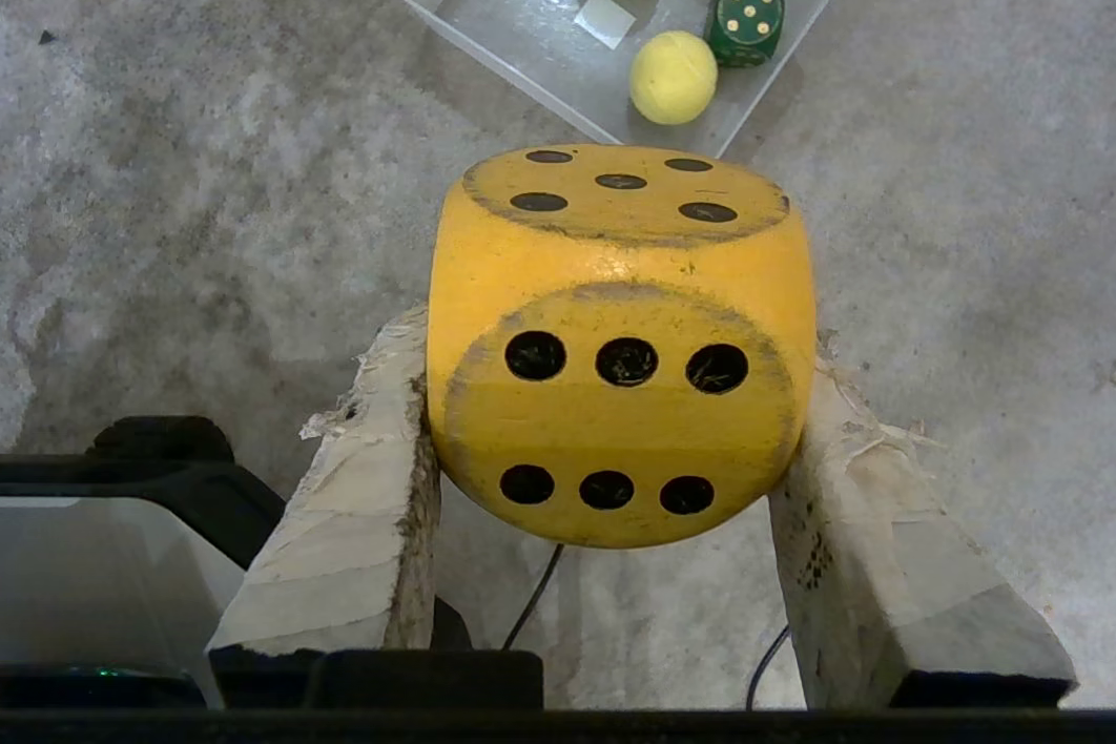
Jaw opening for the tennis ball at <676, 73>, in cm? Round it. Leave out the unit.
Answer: 6
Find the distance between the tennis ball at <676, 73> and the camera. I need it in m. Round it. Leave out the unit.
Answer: 0.49
